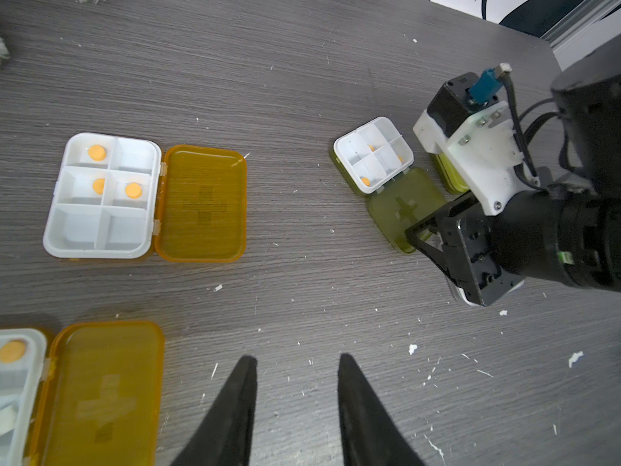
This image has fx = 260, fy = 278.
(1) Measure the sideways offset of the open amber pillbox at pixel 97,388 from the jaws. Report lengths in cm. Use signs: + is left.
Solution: 12.5
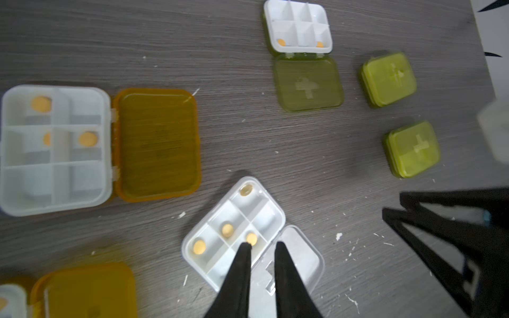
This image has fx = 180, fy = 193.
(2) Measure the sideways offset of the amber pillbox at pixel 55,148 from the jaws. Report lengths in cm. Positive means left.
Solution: 15.8
